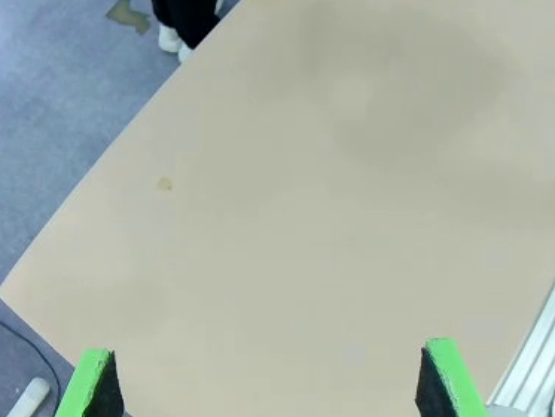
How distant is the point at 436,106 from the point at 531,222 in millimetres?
210

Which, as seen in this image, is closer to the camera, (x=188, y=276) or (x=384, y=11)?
(x=188, y=276)

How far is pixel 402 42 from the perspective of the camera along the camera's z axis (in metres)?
0.769

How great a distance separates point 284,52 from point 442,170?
282 millimetres

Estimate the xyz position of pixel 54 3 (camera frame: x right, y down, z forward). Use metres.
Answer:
(-0.890, -0.820, 1.930)

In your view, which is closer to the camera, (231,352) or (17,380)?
(231,352)

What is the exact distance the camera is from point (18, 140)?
1737mm

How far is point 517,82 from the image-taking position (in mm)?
746

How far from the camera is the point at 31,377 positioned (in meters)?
1.489

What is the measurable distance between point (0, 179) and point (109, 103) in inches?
18.26

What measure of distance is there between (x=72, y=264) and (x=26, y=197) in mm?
1151

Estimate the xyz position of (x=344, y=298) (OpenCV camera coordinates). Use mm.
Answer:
(82, 110, 652)

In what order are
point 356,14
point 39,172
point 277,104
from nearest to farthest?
point 277,104, point 356,14, point 39,172

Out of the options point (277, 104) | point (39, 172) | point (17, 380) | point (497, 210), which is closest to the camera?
point (497, 210)

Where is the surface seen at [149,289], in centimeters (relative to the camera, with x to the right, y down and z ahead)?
(-16.1, 10.2, 66.1)

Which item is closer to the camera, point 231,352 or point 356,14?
point 231,352

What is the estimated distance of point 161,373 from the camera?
627 mm

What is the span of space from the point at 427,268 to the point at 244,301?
0.233 m

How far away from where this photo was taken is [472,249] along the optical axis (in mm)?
667

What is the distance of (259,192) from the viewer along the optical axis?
699mm

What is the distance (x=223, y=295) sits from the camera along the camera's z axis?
2.155 feet

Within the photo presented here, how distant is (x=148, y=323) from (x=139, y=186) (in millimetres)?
183

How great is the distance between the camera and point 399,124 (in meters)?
0.726
